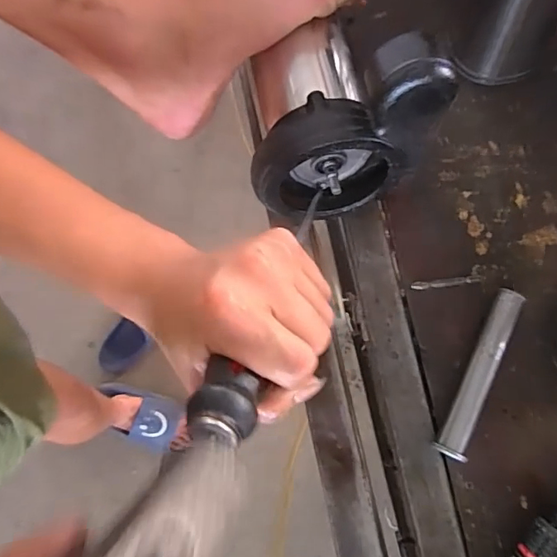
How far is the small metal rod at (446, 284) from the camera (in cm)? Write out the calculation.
Endpoints: (409, 287), (483, 279)
Actual span ≈ 6.3 cm
Span in pixels = √((483 − 409)² + (287 − 279)²) = 74 px
Focal length ≈ 480 px
Distance = focal length × actual span / span in pixels = 480 × 6.3 / 74 = 40.9 cm
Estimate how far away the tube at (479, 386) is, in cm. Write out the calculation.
Endpoints: (510, 290), (447, 457)
Actual span ≈ 14.4 cm
Span in pixels = √((510 − 447)² + (457 − 290)²) = 178 px
Distance = focal length × actual span / span in pixels = 480 × 14.4 / 178 = 38.8 cm
